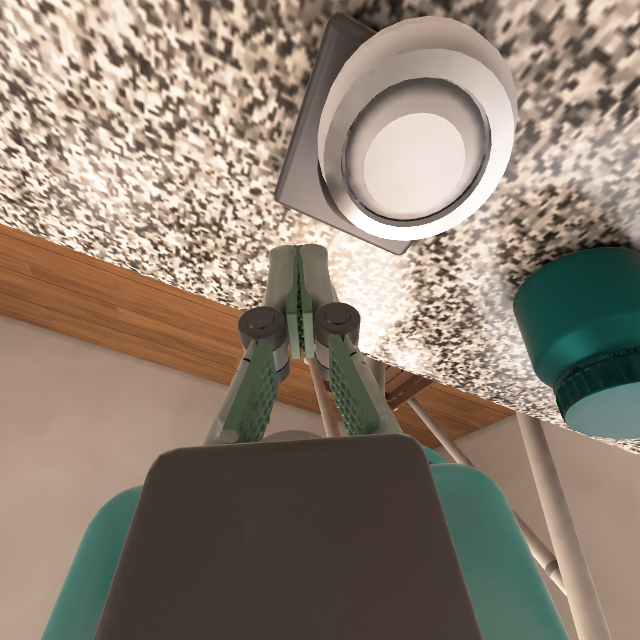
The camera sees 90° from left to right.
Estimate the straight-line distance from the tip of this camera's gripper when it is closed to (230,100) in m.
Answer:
0.11

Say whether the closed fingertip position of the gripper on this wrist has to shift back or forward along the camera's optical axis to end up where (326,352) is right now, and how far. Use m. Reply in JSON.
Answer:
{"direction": "back", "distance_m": 0.031}

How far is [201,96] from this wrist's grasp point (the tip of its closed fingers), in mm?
119

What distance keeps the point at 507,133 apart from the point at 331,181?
5.6 cm

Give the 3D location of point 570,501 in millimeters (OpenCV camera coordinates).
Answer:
(1303, 944, 1665)

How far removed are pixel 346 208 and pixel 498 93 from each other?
56 millimetres

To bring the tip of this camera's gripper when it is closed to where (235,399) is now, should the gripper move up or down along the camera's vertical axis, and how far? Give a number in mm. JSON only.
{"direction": "down", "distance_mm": 34}

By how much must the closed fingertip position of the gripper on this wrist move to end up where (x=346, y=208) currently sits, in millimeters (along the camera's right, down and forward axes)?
(19, -28, -13)

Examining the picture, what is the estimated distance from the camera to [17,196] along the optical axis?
0.23 metres

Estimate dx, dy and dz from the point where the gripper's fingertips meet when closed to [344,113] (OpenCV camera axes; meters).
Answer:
(0.016, -0.050, -0.036)

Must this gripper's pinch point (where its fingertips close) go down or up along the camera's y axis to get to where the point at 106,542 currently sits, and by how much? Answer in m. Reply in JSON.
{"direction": "down", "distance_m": 0.047}

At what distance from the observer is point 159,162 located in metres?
0.20

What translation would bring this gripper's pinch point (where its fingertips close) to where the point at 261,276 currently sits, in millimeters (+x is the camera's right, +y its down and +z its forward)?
(-38, -20, 121)

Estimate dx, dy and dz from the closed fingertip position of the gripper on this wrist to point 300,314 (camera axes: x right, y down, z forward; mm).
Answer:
(2, 12, -26)

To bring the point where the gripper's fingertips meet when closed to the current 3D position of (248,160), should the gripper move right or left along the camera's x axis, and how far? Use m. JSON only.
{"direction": "left", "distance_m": 0.034}

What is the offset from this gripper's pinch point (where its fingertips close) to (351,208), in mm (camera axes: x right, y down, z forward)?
(20, -28, -13)

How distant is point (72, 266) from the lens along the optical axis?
65.79 inches

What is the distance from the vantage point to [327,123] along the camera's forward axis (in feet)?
0.36

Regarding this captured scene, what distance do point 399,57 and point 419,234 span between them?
0.188ft

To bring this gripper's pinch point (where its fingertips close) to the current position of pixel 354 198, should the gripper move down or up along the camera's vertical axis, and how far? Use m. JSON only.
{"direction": "up", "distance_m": 0.032}
